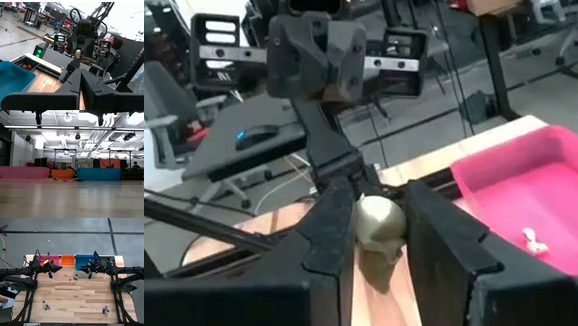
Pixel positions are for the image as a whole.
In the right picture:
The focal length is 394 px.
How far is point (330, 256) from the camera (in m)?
0.064
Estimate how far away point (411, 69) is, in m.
0.331
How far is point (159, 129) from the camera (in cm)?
251.6
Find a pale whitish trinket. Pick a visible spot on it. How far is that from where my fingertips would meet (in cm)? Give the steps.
Where the fingertips would meet: pixel (387, 197), depth ~ 10.9 cm
Pale whitish trinket: pixel (377, 220), depth ~ 9.9 cm
Ahead = object depth - fingertip depth = 9.9 - 10.9 = -1.0 cm
Right of the fingertips ~ -0.3 cm
Down from the fingertips ~ 0.4 cm
Total distance = sqrt(ahead**2 + right**2 + down**2) = sqrt((-1.0)**2 + (-0.3)**2 + 0.4**2) = 1.1 cm
